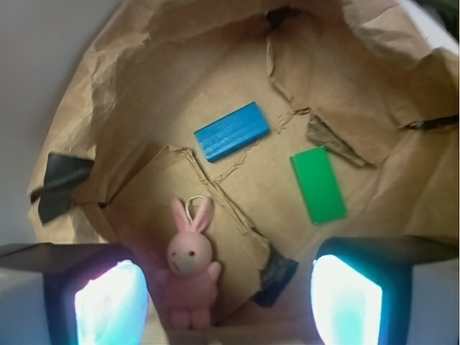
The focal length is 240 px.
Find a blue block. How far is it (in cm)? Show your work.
Position in the image: (245, 125)
Endpoints: (201, 148), (263, 116)
Span in pixels = sqrt((263 - 201)**2 + (148 - 116)**2) = 70 px
Actual span ~ 6.1 cm
Distance = focal length * actual span / span in pixels = 240 * 6.1 / 70 = 20.9 cm
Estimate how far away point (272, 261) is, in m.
0.21
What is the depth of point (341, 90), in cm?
21.4
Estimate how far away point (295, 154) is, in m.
0.22
